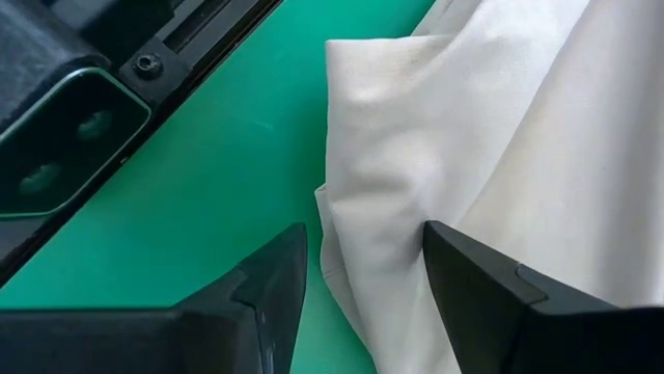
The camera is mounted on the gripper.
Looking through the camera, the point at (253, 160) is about 5.0 in away.
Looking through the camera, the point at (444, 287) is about 3.5 in away.
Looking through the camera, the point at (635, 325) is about 1.6 in away.
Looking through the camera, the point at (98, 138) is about 3.5 in away.
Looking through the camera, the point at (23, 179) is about 3.0 in away.
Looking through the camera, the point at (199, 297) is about 2.4 in away.
